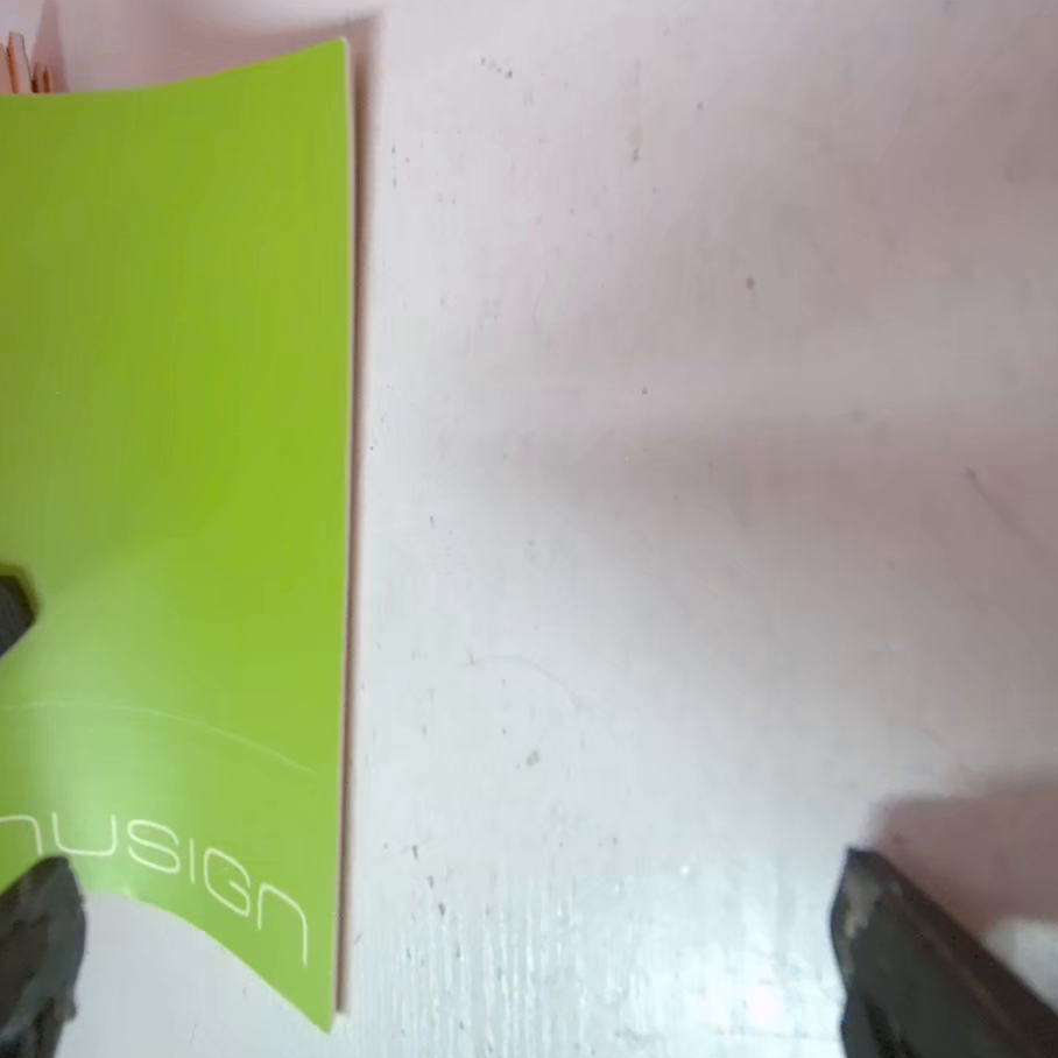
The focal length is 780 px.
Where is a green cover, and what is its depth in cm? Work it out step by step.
Pixel: (96, 307)
Edges: (75, 95), (152, 902)
Apparent size = √((152 - 75)² + (902 - 95)²) = 811 px
Actual size ≈ 22.1 cm
Distance from the camera = focal length · actual size / apparent size = 780 · 22.1 / 811 = 21.3 cm
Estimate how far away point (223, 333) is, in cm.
20.6
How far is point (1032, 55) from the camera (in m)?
0.083
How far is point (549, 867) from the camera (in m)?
0.135
